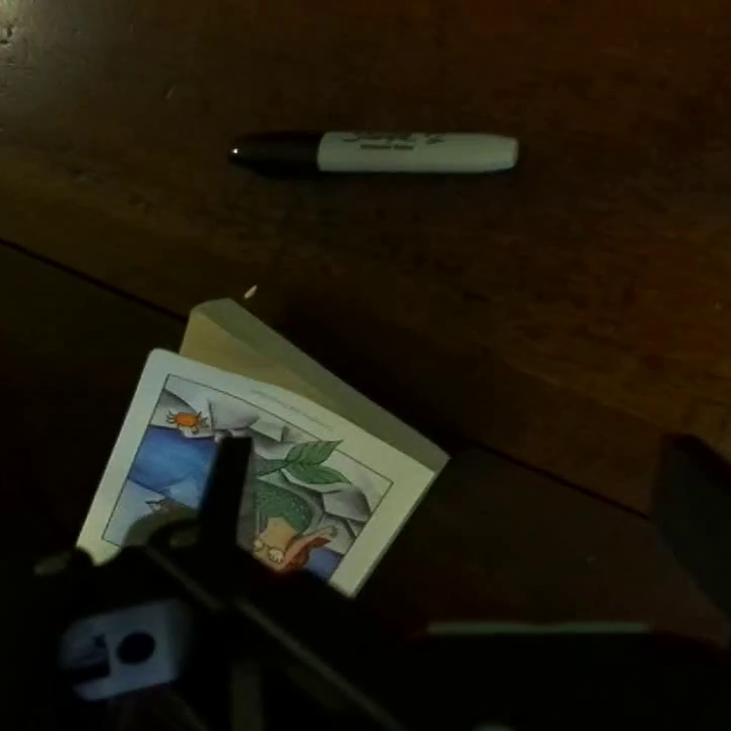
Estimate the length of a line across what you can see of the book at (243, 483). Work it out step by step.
Physical size ~ 13.5 cm
Edges: (130, 407), (371, 571)
Apparent size = sqrt((371 - 130)**2 + (571 - 407)**2) = 292 px
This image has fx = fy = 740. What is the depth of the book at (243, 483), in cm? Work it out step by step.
Depth = focal length * physical size / apparent size = 740 * 13.5 / 292 = 34.2 cm
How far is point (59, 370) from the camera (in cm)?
48.5
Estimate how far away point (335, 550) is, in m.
0.349
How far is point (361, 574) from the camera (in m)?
0.355
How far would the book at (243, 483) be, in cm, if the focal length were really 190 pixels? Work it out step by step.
Depth = focal length * physical size / apparent size = 190 * 13.5 / 292 = 8.8 cm
